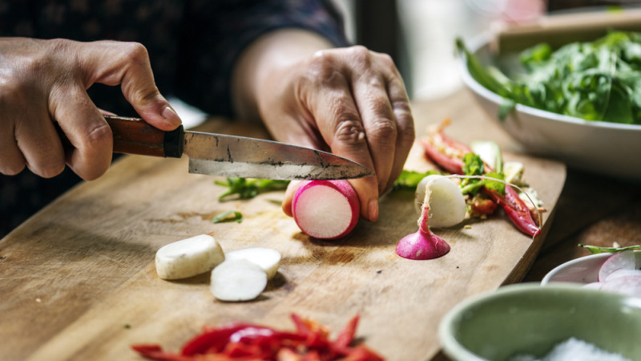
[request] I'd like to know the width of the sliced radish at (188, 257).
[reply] 22 mm
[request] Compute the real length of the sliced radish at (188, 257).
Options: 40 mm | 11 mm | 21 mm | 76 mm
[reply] 40 mm
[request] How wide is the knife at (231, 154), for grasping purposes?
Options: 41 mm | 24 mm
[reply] 24 mm
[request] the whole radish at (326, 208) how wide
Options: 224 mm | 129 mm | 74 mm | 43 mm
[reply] 43 mm
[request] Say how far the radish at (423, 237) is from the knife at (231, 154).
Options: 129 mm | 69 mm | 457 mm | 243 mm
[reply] 129 mm
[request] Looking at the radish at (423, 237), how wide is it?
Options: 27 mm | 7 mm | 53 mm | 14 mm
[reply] 27 mm
